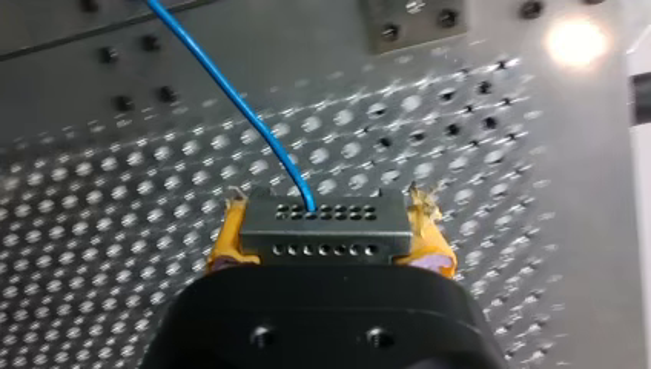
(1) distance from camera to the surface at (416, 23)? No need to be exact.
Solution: ~25 centimeters
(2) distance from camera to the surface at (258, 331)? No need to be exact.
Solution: ~8 centimeters
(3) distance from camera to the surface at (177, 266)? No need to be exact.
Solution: ~32 centimeters
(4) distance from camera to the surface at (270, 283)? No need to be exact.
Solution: ~9 centimeters
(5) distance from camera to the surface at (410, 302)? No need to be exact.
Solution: ~8 centimeters
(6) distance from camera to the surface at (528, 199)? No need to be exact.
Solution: ~27 centimeters
